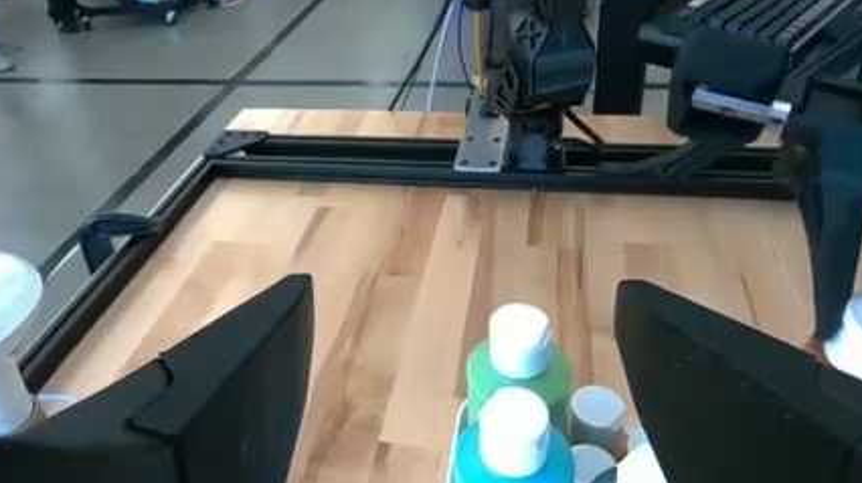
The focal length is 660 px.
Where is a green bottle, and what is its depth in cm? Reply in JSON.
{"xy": [514, 358], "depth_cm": 28.9}
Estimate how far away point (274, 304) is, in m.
0.094
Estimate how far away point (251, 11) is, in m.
4.167
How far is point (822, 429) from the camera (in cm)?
6.1
